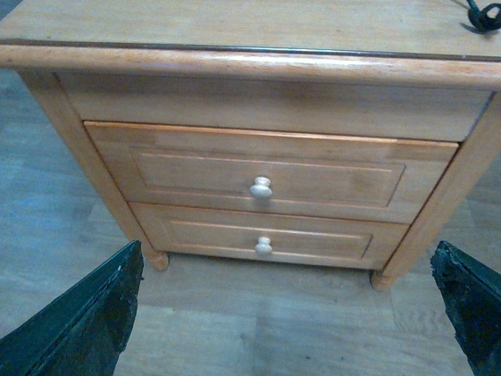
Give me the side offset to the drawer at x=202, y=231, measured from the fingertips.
About 8.1 centimeters to the left, I think.
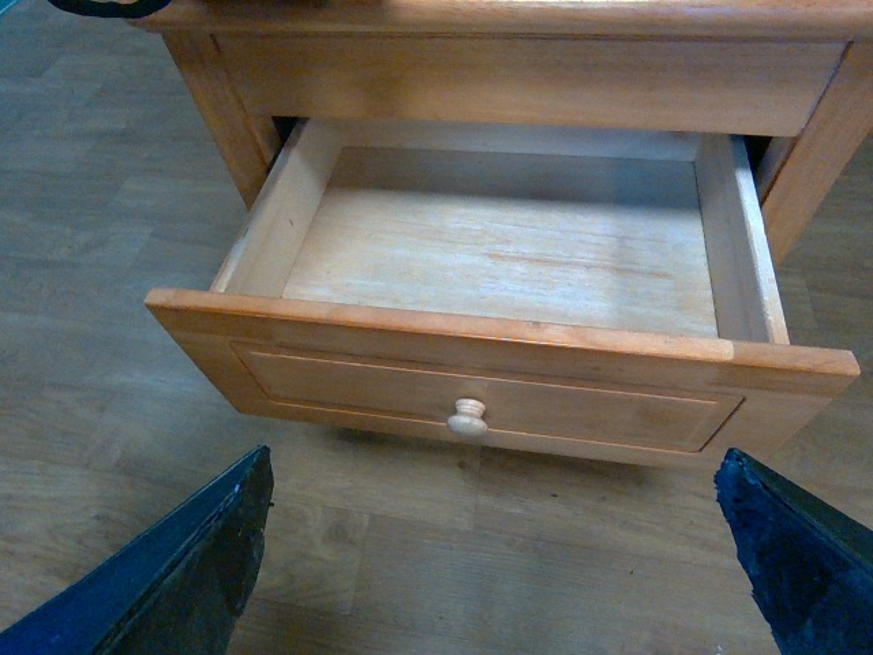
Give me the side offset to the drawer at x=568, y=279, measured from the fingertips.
About 9.2 centimeters to the right, I think.
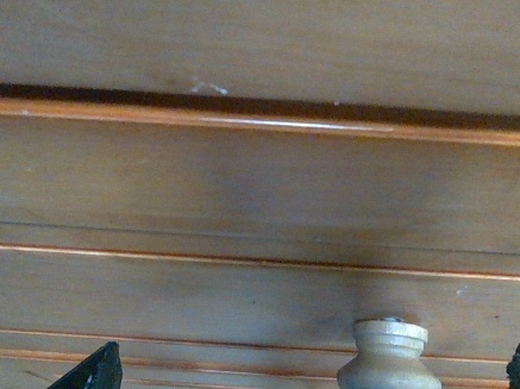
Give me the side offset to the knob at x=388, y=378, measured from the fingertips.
About 1.8 centimeters to the right, I think.
